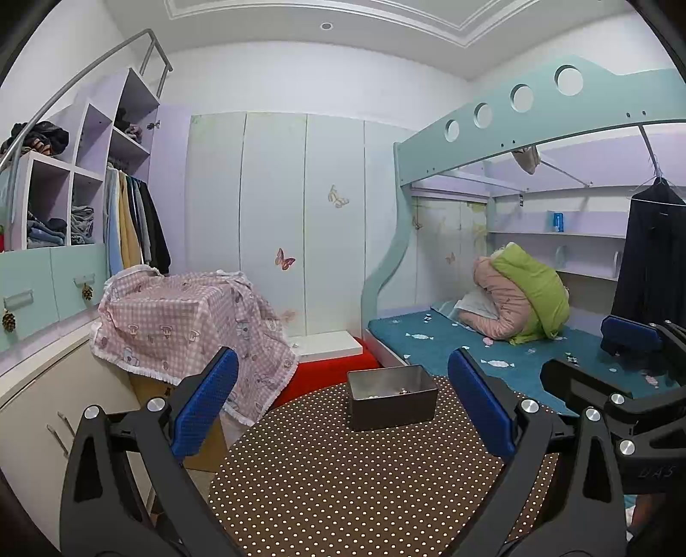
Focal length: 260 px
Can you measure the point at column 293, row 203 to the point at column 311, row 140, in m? I'd say 0.437 m.
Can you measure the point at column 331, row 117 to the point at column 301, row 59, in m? I'd say 0.567 m.
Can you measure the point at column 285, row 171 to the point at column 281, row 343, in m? I'd say 1.018 m.
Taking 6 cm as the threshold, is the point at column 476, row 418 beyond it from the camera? yep
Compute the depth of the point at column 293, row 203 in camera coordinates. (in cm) It's about 155.2 cm away.
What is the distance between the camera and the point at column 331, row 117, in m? The point at column 331, row 117 sits about 1.538 m away.
